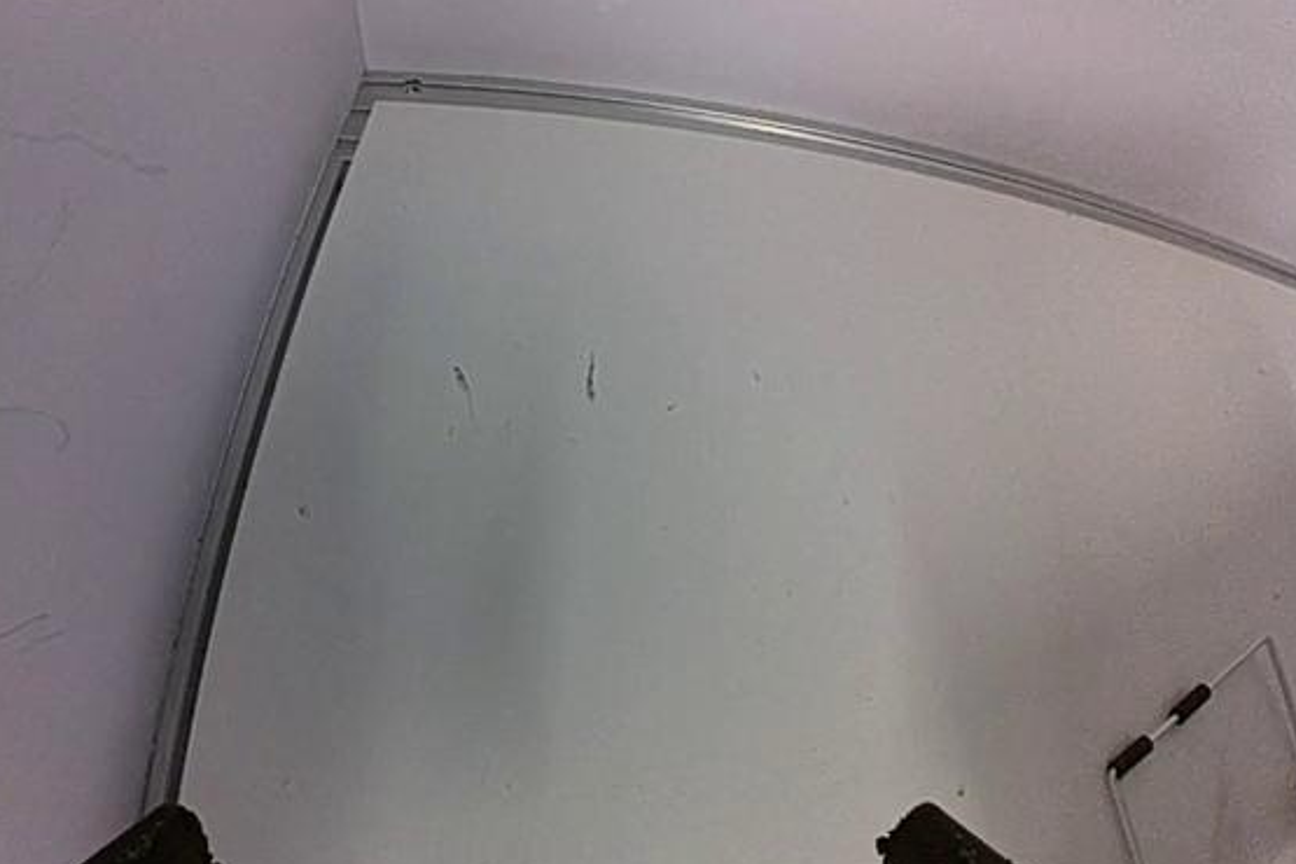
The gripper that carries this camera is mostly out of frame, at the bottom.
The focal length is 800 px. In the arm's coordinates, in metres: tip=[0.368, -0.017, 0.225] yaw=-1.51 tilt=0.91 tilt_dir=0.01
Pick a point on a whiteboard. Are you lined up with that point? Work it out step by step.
Whiteboard: pixel (732, 500)
Going straight down, the gripper lands at: (521, 832)
Gap right in the picture ≈ 0.095 m
Gap up in the picture ≈ 0.145 m
Picture right, in the arm's axes = (cos(yaw), sin(yaw)) = (cos(-1.51), sin(-1.51)) = (0.061, -0.998)
Picture up, in the arm's axes = (-sin(yaw), cos(yaw)) = (0.998, 0.061)
Move = gap right × picture right + gap up × picture up = 0.095 × (0.061, -0.998) + 0.145 × (0.998, 0.061) = (0.151, -0.086) m
Target = tip + move = (0.368, -0.017) + (0.151, -0.086) = (0.519, -0.103) m
Length of the move = √(0.151² + (-0.086)²) = 0.174 m
Lined up (within 0.02 m)? 0.174 ≥ 0.02, so no
